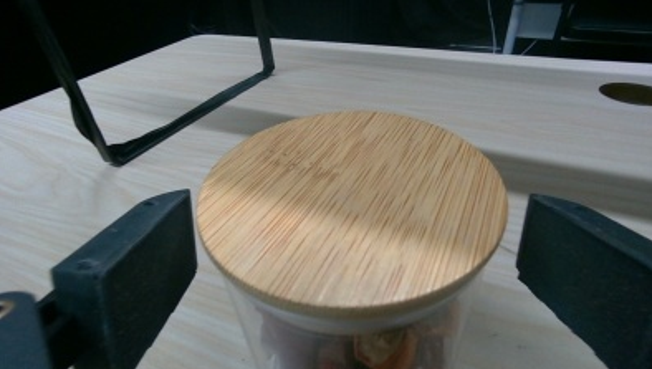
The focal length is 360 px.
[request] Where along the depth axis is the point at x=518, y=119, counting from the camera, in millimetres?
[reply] Roughly 276 mm from the viewpoint.
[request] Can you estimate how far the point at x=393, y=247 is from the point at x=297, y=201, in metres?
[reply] My estimate is 0.023 m.
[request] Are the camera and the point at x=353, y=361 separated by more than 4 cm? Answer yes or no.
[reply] Yes.
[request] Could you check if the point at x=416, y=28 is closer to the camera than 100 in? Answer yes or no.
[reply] Yes.
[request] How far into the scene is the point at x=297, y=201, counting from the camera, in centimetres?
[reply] 7.6 cm, roughly.
